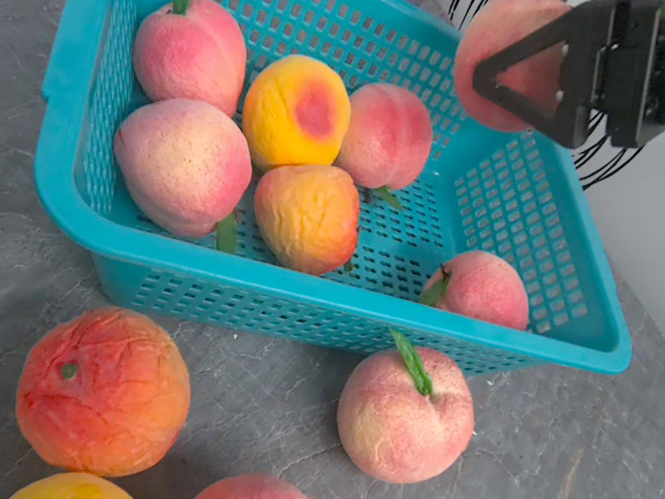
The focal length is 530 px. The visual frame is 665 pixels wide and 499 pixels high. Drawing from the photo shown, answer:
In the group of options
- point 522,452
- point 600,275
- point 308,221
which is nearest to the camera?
point 308,221

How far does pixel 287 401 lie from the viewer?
0.320 meters

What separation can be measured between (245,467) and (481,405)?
199mm

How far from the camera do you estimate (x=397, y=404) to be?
0.907 ft

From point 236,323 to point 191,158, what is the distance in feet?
0.301

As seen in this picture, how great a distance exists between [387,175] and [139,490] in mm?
267

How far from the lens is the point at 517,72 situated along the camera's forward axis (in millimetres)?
330

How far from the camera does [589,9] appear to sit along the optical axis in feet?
0.927

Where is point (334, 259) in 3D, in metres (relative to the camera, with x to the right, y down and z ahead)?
(0.001, 0.007, 0.334)

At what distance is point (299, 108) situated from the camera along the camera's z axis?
35.2 centimetres

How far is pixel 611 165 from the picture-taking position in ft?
2.170

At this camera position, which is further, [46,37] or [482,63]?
[46,37]

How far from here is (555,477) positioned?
1.308ft

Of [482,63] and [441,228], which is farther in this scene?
[441,228]

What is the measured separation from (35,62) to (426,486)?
1.202 ft

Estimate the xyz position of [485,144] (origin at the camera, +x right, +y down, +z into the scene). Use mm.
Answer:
(135, -84, 482)

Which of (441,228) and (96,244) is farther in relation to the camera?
(441,228)

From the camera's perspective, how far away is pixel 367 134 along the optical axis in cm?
39.4

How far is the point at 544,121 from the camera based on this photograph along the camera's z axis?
0.310 m

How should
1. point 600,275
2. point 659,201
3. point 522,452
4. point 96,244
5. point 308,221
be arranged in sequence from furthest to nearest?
point 659,201 > point 522,452 > point 600,275 > point 308,221 > point 96,244

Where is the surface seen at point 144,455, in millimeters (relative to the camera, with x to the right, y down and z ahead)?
(-84, 86, 226)

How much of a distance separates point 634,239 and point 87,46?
63.3cm

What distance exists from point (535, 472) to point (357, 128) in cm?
27.7
